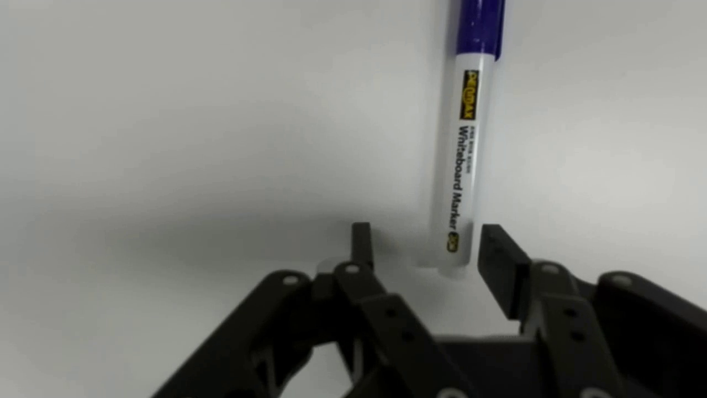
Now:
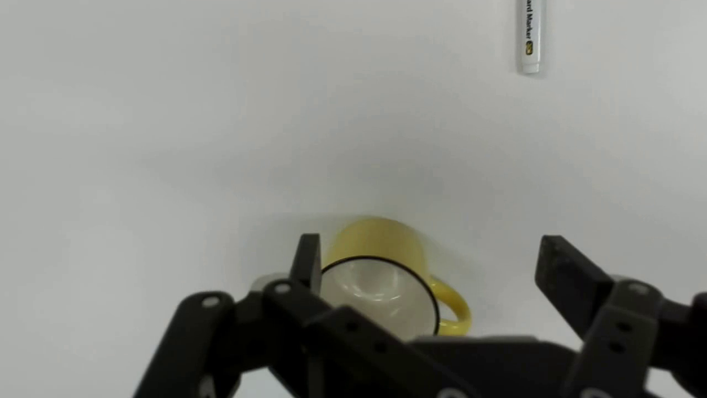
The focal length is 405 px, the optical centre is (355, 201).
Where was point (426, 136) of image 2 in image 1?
hidden
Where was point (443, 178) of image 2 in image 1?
out of view
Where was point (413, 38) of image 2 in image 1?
[269, 203]
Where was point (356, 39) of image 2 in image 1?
[156, 188]
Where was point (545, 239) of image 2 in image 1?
on the gripper
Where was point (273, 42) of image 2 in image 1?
out of view
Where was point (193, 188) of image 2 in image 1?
out of view
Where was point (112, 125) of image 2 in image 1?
out of view
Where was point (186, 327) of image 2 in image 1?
on the gripper
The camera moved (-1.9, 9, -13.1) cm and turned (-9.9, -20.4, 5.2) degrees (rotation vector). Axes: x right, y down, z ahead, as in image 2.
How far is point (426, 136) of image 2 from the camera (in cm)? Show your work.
In image 1: hidden, so can't triangulate
Depth by eye ≈ 31.5 cm
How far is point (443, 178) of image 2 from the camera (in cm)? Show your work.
In image 1: out of view, so can't triangulate
Depth by eye ≈ 32.5 cm
